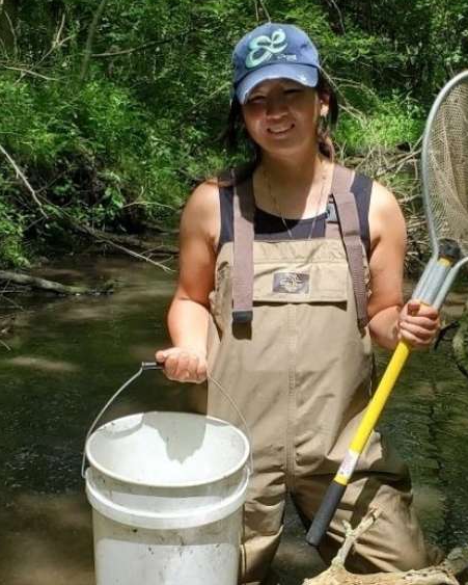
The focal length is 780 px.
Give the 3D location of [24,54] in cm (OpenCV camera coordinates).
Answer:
(-272, -309, 1082)

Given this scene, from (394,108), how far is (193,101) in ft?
11.4

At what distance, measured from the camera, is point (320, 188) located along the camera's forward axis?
223 centimetres

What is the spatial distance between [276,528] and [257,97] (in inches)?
47.9

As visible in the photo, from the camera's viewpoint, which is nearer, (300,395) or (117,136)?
(300,395)

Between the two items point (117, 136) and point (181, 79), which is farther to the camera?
point (181, 79)

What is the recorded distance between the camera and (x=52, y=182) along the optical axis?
719 cm

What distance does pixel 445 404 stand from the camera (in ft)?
15.2

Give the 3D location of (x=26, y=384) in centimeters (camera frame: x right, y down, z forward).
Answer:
(-124, 56, 479)

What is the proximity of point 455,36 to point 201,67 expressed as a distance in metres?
9.76

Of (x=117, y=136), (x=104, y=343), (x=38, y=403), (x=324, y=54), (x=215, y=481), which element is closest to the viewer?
(x=215, y=481)

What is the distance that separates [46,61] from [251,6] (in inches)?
121

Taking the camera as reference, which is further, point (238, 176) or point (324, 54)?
point (324, 54)

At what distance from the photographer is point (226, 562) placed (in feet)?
6.43

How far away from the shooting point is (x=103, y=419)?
424 cm

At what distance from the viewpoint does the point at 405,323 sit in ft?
6.73

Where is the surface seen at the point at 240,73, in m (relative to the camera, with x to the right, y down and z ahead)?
(0.02, -0.58, 2.16)

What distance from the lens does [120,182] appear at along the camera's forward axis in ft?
26.2

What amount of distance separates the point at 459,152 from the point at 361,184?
1.73 ft

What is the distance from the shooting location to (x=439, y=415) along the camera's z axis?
4469mm

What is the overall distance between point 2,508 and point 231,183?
1947 millimetres

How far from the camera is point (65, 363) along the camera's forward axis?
5155 mm

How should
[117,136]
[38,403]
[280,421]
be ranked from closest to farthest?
[280,421] < [38,403] < [117,136]
